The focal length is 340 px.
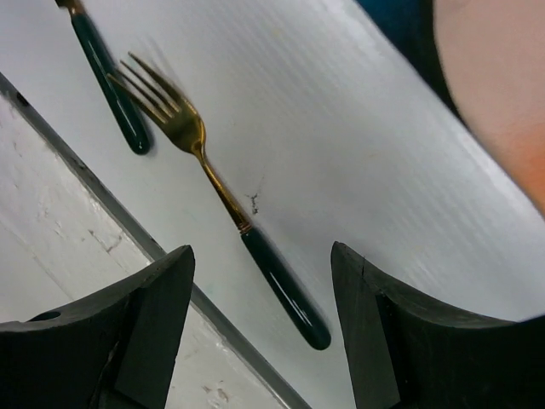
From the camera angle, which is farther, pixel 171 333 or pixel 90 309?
pixel 171 333

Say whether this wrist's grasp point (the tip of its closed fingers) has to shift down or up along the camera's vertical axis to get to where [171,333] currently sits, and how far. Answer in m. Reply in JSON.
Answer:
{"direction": "down", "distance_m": 0.024}

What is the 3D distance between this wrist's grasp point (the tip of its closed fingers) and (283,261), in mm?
45

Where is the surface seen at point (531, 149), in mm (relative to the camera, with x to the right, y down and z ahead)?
(109, -24, 140)

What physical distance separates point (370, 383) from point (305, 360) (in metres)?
0.126

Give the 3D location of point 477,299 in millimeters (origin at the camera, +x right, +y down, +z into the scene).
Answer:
(101, 46, 166)

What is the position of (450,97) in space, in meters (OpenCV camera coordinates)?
(0.076, -0.047, 0.144)

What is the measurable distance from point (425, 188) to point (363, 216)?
0.032m

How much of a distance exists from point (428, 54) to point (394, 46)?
0.015m

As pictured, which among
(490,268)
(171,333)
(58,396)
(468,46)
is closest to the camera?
(58,396)

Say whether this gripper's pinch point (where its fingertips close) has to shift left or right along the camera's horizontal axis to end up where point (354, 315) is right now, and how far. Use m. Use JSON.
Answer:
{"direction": "right", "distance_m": 0.031}

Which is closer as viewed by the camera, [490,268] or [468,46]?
[468,46]

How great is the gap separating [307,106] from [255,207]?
0.198 ft

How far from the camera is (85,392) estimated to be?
6.7 cm

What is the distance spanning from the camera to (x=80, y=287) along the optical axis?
237 mm

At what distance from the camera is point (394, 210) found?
0.542ft

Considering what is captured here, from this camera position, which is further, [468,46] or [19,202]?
[19,202]

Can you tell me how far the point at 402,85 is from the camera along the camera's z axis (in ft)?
0.486

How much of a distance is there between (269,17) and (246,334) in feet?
0.592

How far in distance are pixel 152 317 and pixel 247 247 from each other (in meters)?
0.096

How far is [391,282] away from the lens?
9.8 cm

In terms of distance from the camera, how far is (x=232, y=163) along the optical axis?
0.601 ft

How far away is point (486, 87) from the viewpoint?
0.139 meters

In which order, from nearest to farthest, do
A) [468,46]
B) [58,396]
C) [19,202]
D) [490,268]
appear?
[58,396]
[468,46]
[490,268]
[19,202]

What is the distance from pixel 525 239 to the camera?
0.151 metres

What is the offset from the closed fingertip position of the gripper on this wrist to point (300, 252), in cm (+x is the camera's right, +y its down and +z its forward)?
(2.0, 0.6, 3.8)

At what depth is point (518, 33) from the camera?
0.130 m
